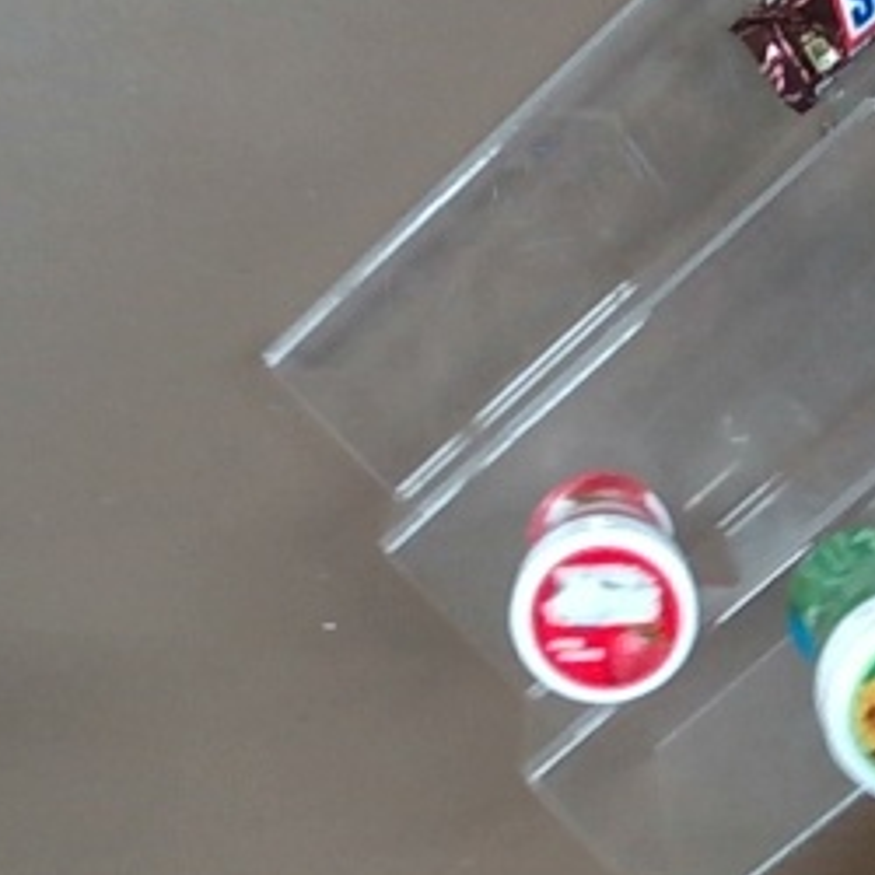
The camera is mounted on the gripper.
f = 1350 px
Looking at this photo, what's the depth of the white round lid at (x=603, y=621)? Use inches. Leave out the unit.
15.6
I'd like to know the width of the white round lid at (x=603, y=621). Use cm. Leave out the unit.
5.4
